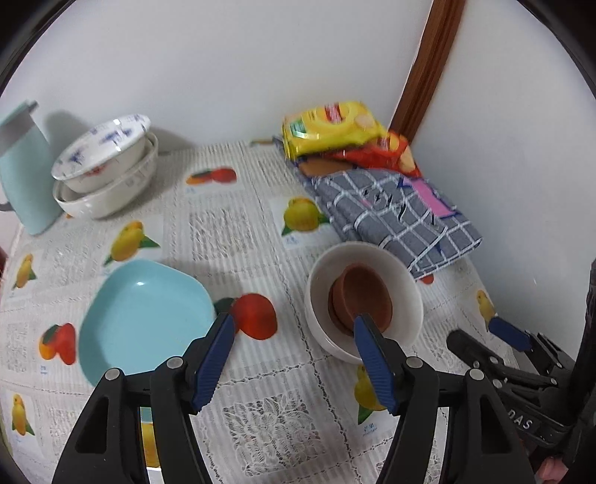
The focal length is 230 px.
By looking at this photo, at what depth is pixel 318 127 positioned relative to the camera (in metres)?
0.346

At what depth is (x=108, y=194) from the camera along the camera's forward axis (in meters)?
0.212

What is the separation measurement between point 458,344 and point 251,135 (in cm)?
49.3

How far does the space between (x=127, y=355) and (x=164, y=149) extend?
1.277ft

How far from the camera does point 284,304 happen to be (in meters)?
0.241

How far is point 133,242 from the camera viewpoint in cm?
24.2

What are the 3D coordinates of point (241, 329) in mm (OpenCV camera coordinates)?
(-53, 70, 218)

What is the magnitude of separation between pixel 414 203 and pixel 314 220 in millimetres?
174

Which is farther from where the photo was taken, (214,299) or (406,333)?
(214,299)

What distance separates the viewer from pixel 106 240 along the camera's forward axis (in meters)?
0.238

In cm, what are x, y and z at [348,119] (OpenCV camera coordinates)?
(9.4, -24.3, 33.8)

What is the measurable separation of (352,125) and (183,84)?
0.315 m

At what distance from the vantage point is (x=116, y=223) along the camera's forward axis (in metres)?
0.254

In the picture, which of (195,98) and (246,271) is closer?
(246,271)

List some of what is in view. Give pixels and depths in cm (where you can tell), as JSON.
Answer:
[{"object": "white bowl", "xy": [408, 294], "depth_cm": 21.6}, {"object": "pale blue jug", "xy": [22, 168]}, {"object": "light blue plate", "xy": [145, 317], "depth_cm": 19.0}, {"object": "folded grey checked cloth", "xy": [395, 212], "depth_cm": 32.0}]

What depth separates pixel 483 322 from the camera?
0.835 ft

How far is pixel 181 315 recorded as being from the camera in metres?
0.196

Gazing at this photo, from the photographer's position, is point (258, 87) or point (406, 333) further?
point (258, 87)
